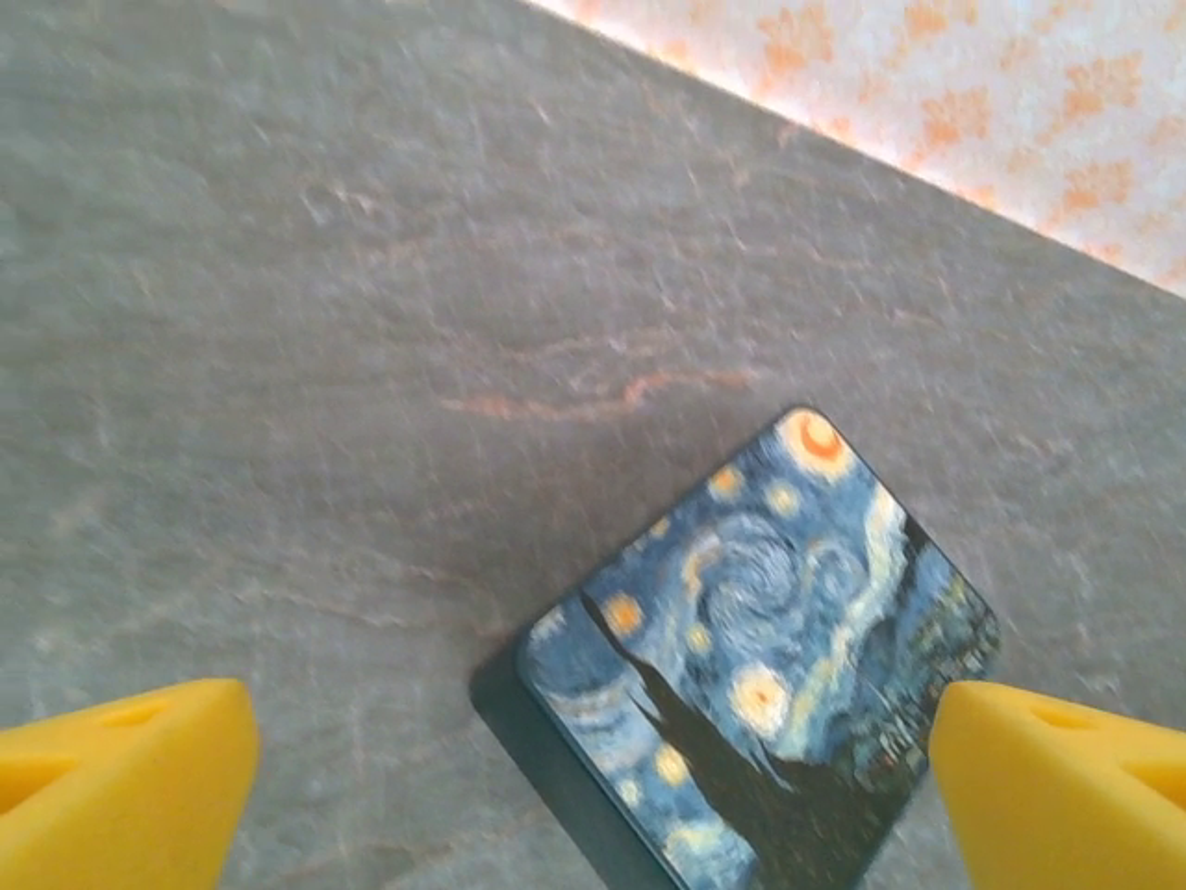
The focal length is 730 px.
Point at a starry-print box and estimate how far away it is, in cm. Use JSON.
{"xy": [718, 709], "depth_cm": 23.4}
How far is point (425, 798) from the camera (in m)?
0.261
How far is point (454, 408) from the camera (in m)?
0.332
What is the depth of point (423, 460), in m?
0.316
